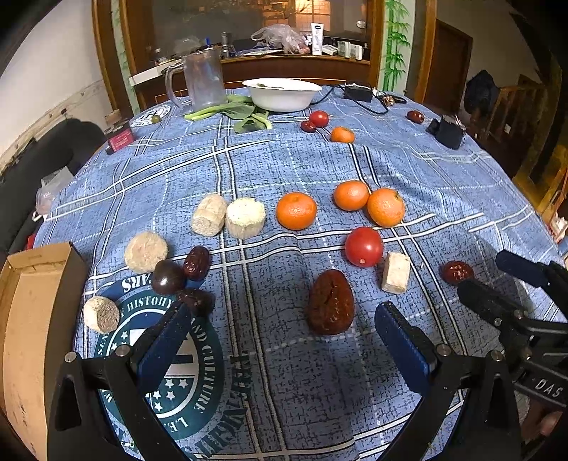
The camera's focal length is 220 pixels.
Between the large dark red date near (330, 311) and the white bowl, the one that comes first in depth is the large dark red date.
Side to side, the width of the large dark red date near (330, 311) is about 2.8 centimeters.
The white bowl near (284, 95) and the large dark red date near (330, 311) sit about 35.1 centimeters from each other.
